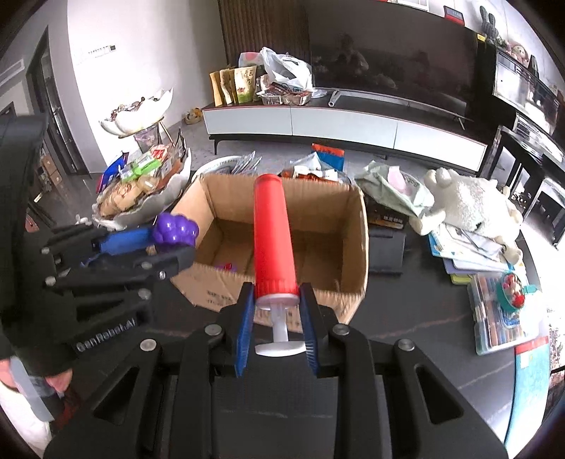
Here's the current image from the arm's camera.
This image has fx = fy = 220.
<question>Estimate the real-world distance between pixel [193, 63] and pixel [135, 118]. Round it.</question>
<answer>2.94 m</answer>
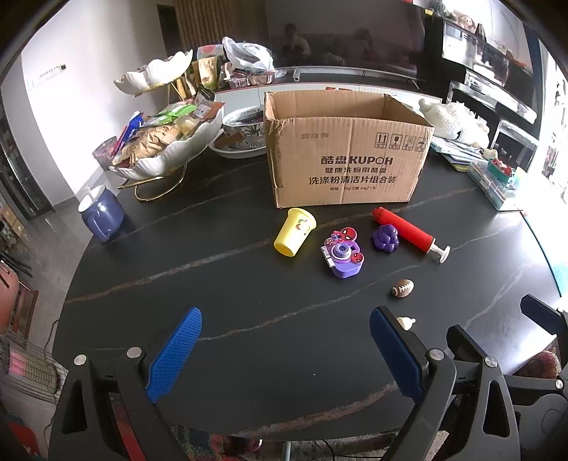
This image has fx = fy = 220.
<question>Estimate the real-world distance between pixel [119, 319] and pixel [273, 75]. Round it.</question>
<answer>1.52 m</answer>
